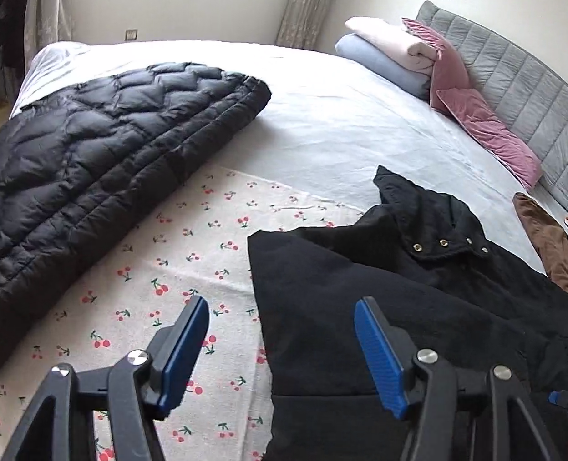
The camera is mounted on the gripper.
Given 20 in, is the surface at <458, 241> nearer the camera than that?
Yep
Checking: how far is the surface at <251, 291> from my camera right now? In inches, please.
Maybe 9.9 in.
Which one is less deep in the scene, the surface at <278, 393> or the surface at <320, 206>?
It looks like the surface at <278, 393> is nearer.
For this image, is the camera closer to the surface at <174, 110> or not, when compared with the surface at <130, 265>?
Nope
how about the surface at <353, 89>, is it farther than 70 in from the camera
Nope
I'd like to know the distance between the surface at <320, 206> and the surface at <353, 89>. In inches, please.
Roughly 28.6 in.
